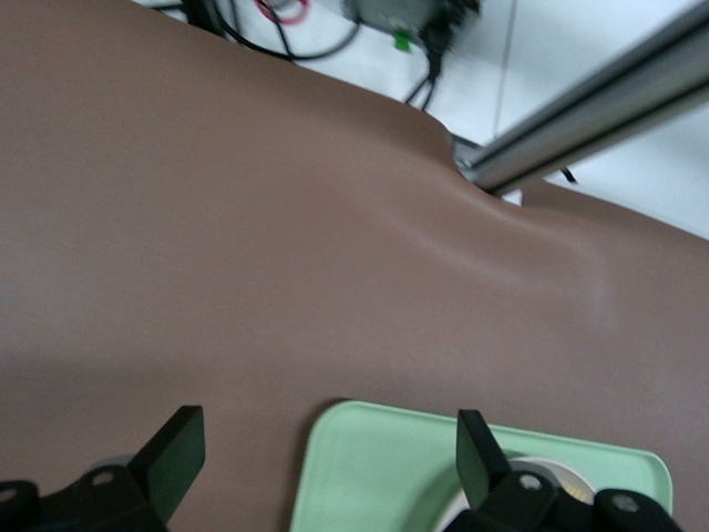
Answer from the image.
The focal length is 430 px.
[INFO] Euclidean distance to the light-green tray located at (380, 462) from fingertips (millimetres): 196
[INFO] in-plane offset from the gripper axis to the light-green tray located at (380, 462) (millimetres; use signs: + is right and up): [28, -103]
